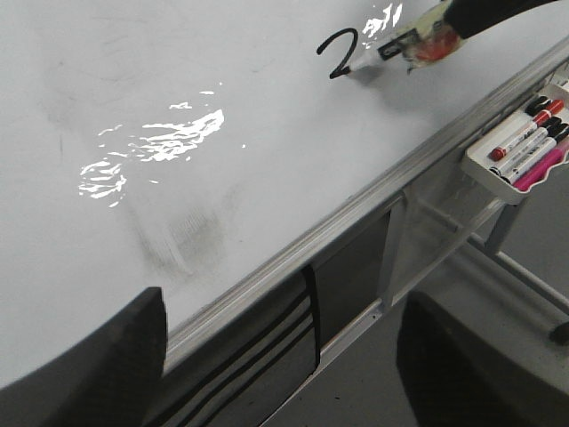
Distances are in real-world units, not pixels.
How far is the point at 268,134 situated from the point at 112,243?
0.118 meters

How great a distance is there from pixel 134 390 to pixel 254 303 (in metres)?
0.204

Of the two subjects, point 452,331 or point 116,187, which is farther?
point 116,187

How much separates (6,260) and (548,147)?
57.2 cm

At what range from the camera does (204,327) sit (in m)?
0.278

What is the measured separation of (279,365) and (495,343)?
2.576 ft

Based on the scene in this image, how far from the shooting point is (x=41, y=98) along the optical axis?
0.233 meters

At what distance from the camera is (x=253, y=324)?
1.320 feet

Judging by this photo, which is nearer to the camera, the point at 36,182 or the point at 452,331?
the point at 452,331

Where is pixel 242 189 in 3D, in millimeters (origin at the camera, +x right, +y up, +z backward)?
(-28, 4, -288)

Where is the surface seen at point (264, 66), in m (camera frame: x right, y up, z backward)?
(-0.014, 0.085, -0.290)

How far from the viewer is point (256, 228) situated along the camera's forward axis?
11.59 inches

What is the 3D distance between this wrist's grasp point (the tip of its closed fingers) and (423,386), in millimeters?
37

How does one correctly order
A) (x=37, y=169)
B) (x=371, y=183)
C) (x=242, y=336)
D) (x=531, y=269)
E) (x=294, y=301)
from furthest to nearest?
(x=531, y=269)
(x=294, y=301)
(x=242, y=336)
(x=371, y=183)
(x=37, y=169)

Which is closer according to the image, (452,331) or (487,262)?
(452,331)

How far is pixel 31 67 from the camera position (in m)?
0.230

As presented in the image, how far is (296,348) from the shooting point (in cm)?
51.3

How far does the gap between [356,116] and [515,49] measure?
0.184m

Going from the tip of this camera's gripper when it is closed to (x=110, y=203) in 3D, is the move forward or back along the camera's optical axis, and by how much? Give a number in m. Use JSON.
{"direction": "forward", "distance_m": 0.135}

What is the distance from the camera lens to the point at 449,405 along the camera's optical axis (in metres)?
0.086

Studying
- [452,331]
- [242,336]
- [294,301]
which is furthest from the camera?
[294,301]

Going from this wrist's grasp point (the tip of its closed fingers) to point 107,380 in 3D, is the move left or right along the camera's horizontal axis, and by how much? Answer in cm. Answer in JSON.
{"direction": "left", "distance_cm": 3.1}

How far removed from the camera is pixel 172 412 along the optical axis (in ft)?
1.275

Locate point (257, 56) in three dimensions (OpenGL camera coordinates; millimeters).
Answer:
(-18, 91, -287)

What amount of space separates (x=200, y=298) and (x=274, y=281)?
0.050 meters

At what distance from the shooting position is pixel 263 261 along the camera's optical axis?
11.73 inches

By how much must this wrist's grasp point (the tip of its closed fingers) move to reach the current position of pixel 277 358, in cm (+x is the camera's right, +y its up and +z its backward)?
(-0.8, -14.7, -37.3)
